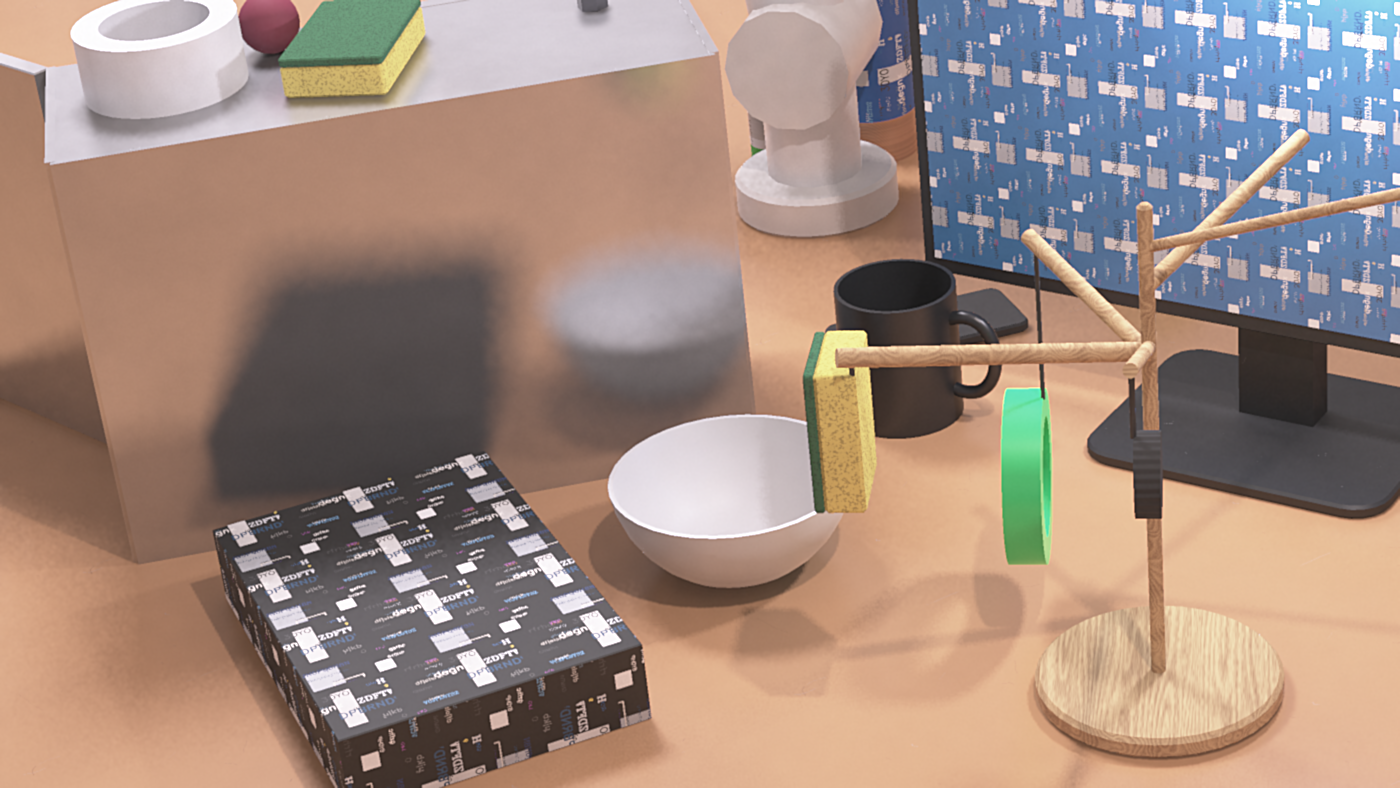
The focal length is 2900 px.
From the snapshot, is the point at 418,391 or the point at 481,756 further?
the point at 418,391

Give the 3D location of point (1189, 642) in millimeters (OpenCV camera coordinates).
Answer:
(299, 152, 1776)

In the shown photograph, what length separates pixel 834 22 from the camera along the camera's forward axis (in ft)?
7.571

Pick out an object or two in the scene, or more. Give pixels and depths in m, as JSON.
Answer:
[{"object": "sponge", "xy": [352, 48], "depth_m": 1.927}, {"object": "ball", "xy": [269, 24], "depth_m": 1.987}]

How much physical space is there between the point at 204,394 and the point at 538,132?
0.950 ft

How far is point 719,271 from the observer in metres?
2.001

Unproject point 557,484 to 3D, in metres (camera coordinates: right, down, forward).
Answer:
(-0.101, 0.064, 2.051)

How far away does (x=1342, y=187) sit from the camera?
1.893m

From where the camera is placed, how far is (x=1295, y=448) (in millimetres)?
1978

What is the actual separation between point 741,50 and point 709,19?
533 mm

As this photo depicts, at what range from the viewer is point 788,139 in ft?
7.763

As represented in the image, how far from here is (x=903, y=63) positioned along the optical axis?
2.464 metres

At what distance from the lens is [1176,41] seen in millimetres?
1914

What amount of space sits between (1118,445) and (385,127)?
0.547m

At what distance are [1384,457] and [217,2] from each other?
84.8 centimetres

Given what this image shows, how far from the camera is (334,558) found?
1.887 meters

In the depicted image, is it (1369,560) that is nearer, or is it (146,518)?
(1369,560)

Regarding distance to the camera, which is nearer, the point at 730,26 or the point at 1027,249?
the point at 1027,249
